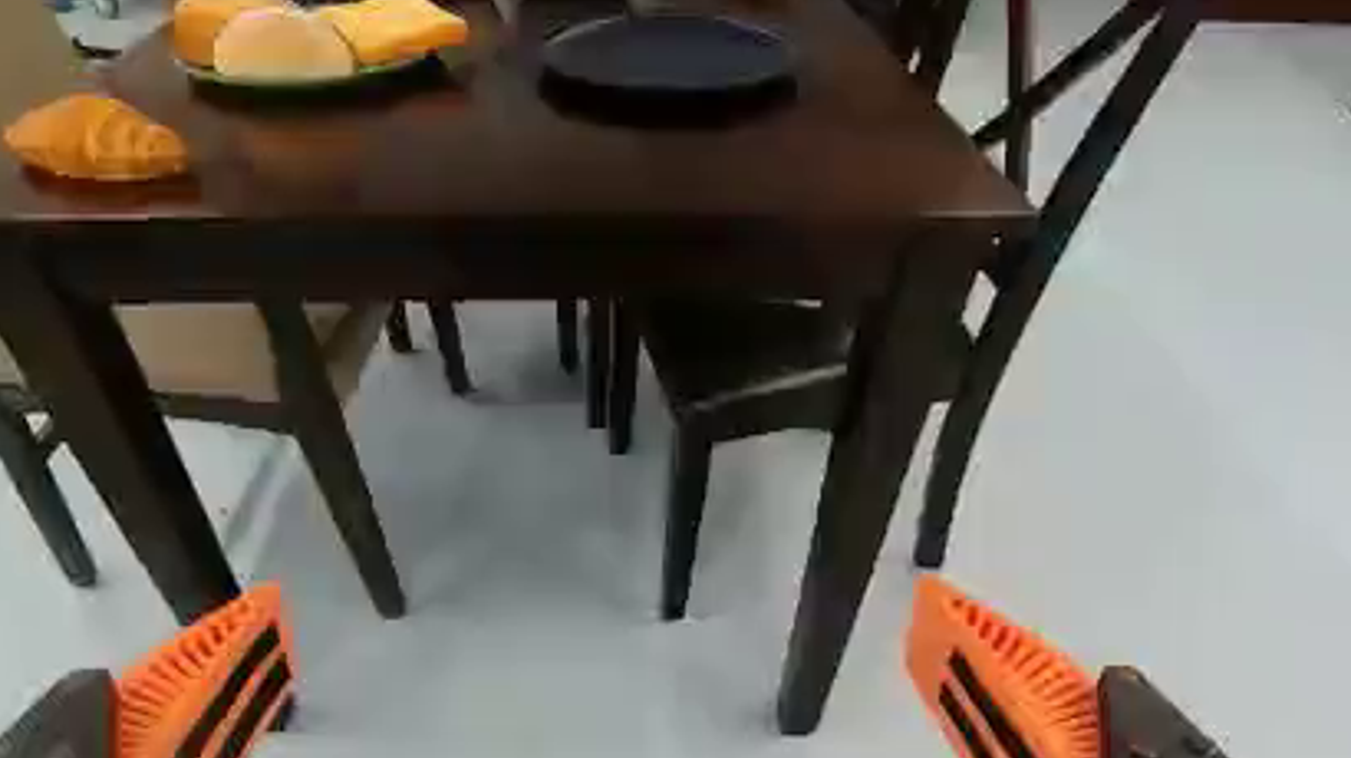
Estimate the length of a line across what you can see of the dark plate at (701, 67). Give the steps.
Physical size: about 23.1 cm
Endpoints: (542, 67), (792, 67)
Size in pixels = 792 - 542 = 250 px
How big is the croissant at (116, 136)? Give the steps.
Physical size: about 12.9 cm
Endpoints: (4, 136), (179, 136)
Size in pixels = 179 - 4 = 175 px
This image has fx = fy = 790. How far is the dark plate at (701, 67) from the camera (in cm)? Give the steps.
Distance = focal length * physical size / size in pixels = 790 * 23.1 / 250 = 73.0 cm
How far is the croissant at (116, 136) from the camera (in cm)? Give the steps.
Distance = focal length * physical size / size in pixels = 790 * 12.9 / 175 = 58.2 cm
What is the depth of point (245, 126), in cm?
65.0
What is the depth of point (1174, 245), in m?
1.981
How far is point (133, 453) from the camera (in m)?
0.667
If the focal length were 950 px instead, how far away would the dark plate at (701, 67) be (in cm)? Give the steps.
Distance = focal length * physical size / size in pixels = 950 * 23.1 / 250 = 87.8 cm
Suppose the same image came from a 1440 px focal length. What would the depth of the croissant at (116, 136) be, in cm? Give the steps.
Distance = focal length * physical size / size in pixels = 1440 * 12.9 / 175 = 106.1 cm
